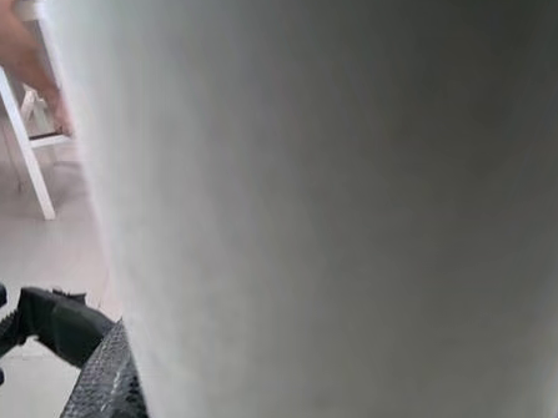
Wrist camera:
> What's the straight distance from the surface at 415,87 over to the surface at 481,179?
That's roughly 1.0 cm.
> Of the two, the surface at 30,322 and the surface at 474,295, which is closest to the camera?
the surface at 474,295
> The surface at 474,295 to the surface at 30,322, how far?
Around 20.8 cm.
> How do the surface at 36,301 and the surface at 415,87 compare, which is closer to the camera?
That's the surface at 415,87.
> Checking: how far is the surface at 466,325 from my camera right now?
It's roughly 5.1 cm from the lens.
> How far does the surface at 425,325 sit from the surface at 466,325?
I get 0.4 cm.
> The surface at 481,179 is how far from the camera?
The camera is 4.6 cm from the surface at 481,179.
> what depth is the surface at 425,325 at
Maybe 5.1 cm.
